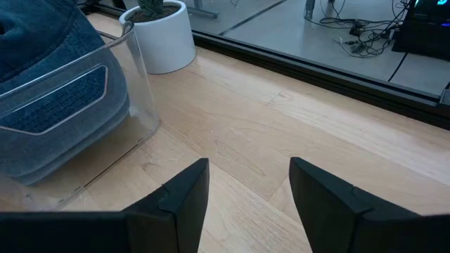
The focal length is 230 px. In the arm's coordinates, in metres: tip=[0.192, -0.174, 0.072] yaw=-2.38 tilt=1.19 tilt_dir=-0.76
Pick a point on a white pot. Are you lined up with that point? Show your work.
White pot: at (164, 34)
Where the gripper would land if it went straight down: (256, 235)
Gap right in the picture: about -0.094 m
Gap up in the picture: about 0.239 m
Picture right, in the arm's axes = (cos(yaw), sin(yaw)) = (cos(-2.38), sin(-2.38)) = (-0.724, -0.690)
Picture up, in the arm's axes = (-sin(yaw), cos(yaw)) = (0.690, -0.724)
Move = gap right * picture right + gap up * picture up = -0.094 * (-0.724, -0.690) + 0.239 * (0.690, -0.724) = (0.233, -0.108) m
Target = tip + move = (0.192, -0.174) + (0.233, -0.108) = (0.425, -0.282) m
Distance to move = sqrt(0.233^2 + (-0.108)^2) = 0.257 m
Lined up (within 0.02 m)? 0.257 >= 0.02, so no
